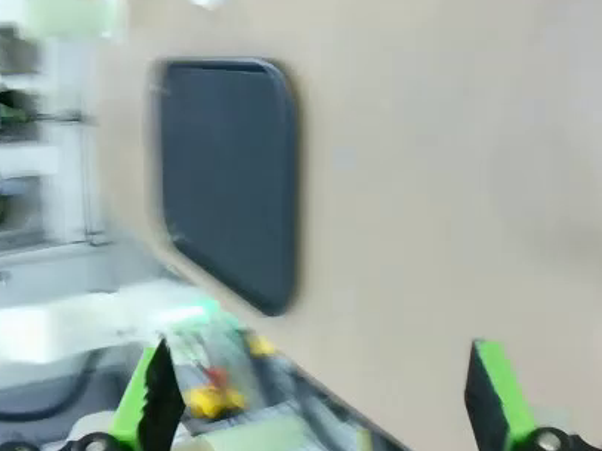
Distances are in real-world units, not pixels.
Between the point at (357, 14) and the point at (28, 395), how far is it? 458 centimetres
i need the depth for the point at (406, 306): 41 centimetres
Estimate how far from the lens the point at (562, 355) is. 30 centimetres
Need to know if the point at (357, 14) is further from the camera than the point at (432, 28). Yep
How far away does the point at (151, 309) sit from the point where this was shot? 101 centimetres
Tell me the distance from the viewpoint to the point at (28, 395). 398 centimetres
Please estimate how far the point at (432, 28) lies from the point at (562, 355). 23 centimetres
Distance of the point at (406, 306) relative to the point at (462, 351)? 6 centimetres
